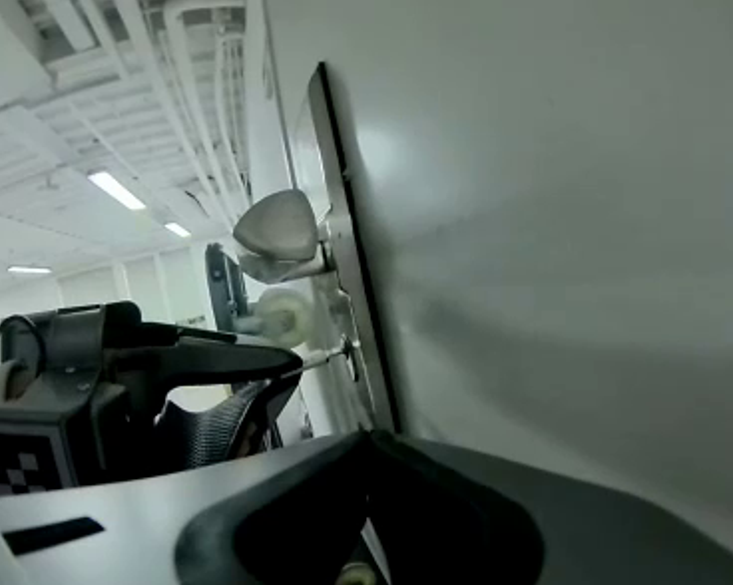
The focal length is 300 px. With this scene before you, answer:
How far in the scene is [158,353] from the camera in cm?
14.9

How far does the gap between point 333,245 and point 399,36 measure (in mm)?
120

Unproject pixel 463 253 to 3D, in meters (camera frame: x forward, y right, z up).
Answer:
(0.105, 0.035, 0.014)

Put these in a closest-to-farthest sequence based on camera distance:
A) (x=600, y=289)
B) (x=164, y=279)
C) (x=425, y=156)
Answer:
(x=600, y=289) → (x=425, y=156) → (x=164, y=279)

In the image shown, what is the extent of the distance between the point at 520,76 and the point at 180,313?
6.32 metres

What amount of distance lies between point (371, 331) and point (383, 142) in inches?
4.41

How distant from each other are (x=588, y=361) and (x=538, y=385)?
21 mm

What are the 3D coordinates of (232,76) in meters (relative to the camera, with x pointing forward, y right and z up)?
(1.533, -0.838, 1.333)

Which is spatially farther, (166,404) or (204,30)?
(204,30)

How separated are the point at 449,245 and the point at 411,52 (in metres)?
0.08

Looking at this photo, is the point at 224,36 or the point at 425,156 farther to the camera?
the point at 224,36

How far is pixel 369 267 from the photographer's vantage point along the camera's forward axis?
0.19 m

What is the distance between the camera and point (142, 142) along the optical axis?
2.14 meters

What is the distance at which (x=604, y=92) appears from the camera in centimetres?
4.6

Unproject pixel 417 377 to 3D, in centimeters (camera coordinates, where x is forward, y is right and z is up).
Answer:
(16.0, 2.8, -4.6)

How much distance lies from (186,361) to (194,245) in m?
6.12

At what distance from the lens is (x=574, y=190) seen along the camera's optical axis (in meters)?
0.06

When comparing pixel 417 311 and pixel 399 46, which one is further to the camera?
pixel 417 311

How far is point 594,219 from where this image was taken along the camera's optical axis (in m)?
0.06

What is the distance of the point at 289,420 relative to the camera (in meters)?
2.24

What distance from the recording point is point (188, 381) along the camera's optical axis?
0.506 feet

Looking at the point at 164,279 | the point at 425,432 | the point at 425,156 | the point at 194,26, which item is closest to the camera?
the point at 425,156

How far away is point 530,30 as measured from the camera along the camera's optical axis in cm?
5.5
